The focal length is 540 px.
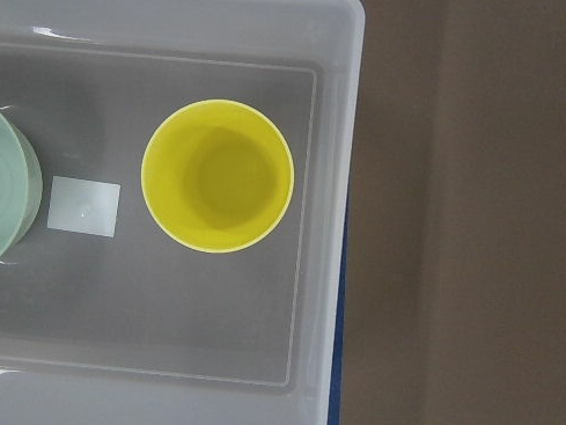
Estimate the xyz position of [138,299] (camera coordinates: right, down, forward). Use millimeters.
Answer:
(-95, 57, 354)

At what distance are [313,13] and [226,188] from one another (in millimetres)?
126

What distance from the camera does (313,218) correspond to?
0.35 m

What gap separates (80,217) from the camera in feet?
1.16

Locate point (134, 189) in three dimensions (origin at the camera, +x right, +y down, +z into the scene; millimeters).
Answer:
(-97, -15, 352)

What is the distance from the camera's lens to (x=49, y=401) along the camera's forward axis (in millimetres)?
331

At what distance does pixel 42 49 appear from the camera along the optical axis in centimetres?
34.9

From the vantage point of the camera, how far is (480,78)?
34.8 cm

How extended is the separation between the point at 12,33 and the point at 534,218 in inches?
14.17

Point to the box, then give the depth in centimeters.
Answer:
(343, 153), 25.2 centimeters

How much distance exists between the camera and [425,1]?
347mm

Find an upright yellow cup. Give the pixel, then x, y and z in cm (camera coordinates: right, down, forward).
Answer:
(219,175), at (-4.1, -2.4, 34.7)

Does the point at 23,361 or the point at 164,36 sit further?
the point at 23,361

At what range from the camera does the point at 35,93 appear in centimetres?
35.0

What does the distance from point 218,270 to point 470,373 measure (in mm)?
177

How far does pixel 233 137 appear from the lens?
0.33 metres

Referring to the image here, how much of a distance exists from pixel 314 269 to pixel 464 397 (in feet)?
0.42
